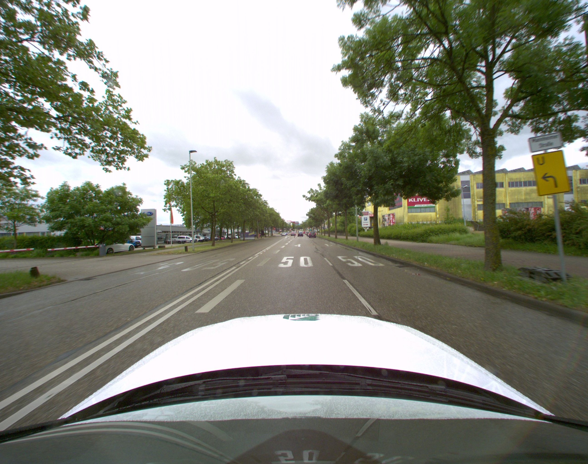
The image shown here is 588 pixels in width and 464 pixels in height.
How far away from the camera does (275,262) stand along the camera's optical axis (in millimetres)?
11041

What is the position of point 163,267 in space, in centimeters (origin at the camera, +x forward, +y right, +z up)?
(1211, -742, -198)

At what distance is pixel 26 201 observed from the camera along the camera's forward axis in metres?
18.8

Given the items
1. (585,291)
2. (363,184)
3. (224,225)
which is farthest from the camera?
(224,225)

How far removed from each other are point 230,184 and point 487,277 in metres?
26.0

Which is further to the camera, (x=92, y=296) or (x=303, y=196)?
(x=303, y=196)

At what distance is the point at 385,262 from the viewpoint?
33.8 feet

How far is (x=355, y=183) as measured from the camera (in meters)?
15.2

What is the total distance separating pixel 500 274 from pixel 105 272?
16.0 m

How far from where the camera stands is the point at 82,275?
10.4m

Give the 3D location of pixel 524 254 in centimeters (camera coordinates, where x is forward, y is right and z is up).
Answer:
(967, 997, -102)

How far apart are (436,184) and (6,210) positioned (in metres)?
35.2

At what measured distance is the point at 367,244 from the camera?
1701cm

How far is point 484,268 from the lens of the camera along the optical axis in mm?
6427

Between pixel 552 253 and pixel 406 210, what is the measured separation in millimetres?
37571

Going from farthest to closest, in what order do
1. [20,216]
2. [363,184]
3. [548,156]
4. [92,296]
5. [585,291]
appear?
1. [20,216]
2. [363,184]
3. [92,296]
4. [548,156]
5. [585,291]

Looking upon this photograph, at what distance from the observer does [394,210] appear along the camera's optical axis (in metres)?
51.0

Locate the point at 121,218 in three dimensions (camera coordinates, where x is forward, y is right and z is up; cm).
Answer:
(2017, -1620, 107)

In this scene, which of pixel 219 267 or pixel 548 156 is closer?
pixel 548 156

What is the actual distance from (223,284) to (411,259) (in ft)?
26.8

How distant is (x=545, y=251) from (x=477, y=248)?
273 centimetres

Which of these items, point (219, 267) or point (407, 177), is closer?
point (219, 267)

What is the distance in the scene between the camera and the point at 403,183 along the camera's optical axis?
15550 mm
